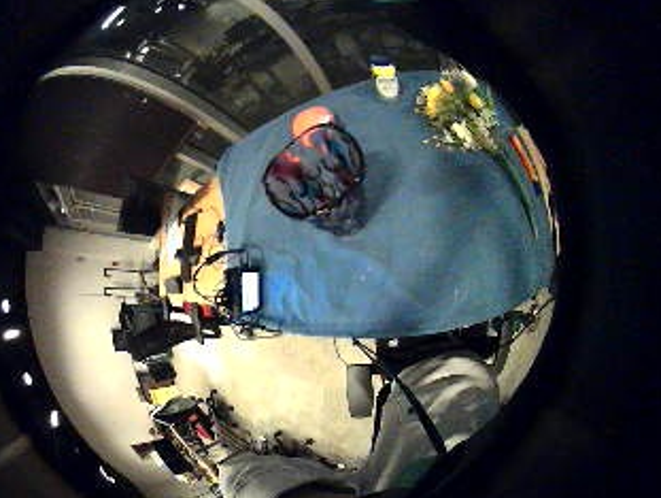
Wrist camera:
**What's the distance to the spot at (x=213, y=218) from the camera position?
1. 71.4 cm
2. 38.8 cm
3. 21.1 cm**
1. 71.4 cm

**Which one's further back, the spot at (x=334, y=288) or the spot at (x=258, y=192)?
1. the spot at (x=334, y=288)
2. the spot at (x=258, y=192)**
2. the spot at (x=258, y=192)

**Looking at this photo, what's the depth of the spot at (x=381, y=328)?
1. 150.2 cm
2. 36.3 cm
3. 73.9 cm**
2. 36.3 cm

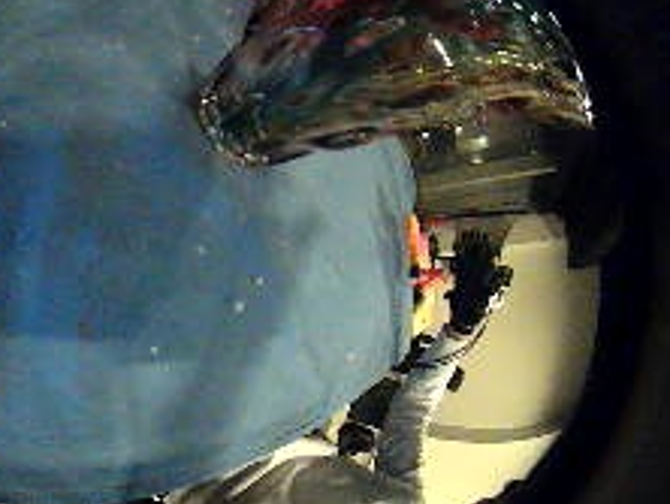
**What's the distance to the spot at (x=22, y=336) from the camera position?
1. 1.8 cm
2. 5.1 cm
3. 3.1 cm
4. 8.5 cm**
3. 3.1 cm

**Which one's further back, the spot at (x=149, y=79) or the spot at (x=191, y=79)?
1. the spot at (x=149, y=79)
2. the spot at (x=191, y=79)**
2. the spot at (x=191, y=79)

**Looking at this photo, what's the depth of the spot at (x=273, y=312)?
1. 12.0 cm
2. 17.9 cm**
2. 17.9 cm

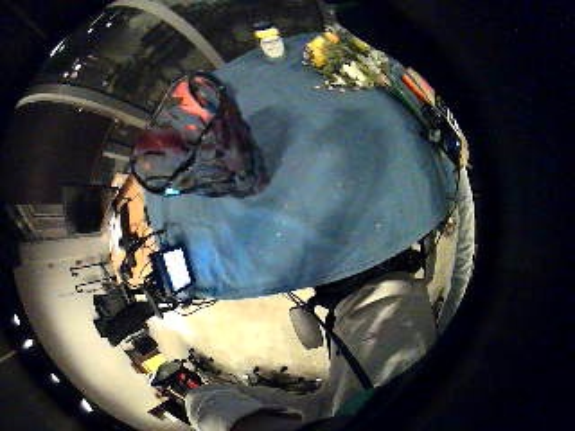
**What's the distance to the spot at (x=232, y=302) from the camera position?
1. 72.0 cm
2. 17.7 cm
3. 145.2 cm
4. 35.7 cm**
3. 145.2 cm

**Which one's further back, the spot at (x=256, y=313) or the spot at (x=220, y=263)?
1. the spot at (x=220, y=263)
2. the spot at (x=256, y=313)**
2. the spot at (x=256, y=313)

**Looking at this photo, what's the depth of the spot at (x=293, y=279)?
1. 30.1 cm
2. 7.7 cm
3. 15.2 cm
4. 59.7 cm**
1. 30.1 cm

